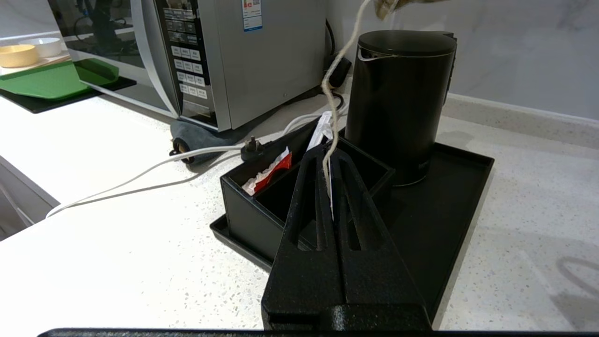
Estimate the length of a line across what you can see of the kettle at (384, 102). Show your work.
Physical span ≈ 11.5 cm
Endpoints: (350, 98), (441, 111)
Span in the image = sqrt((441 - 350)^2 + (111 - 98)^2) = 92 px
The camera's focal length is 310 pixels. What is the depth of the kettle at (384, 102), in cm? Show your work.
Distance from the camera = focal length * physical span / span in the image = 310 * 11.5 / 92 = 38.8 cm
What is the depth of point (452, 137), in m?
0.55
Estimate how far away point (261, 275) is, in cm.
31.2
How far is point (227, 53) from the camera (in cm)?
45.6
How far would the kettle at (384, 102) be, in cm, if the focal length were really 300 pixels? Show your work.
Distance from the camera = focal length * physical span / span in the image = 300 * 11.5 / 92 = 37.5 cm
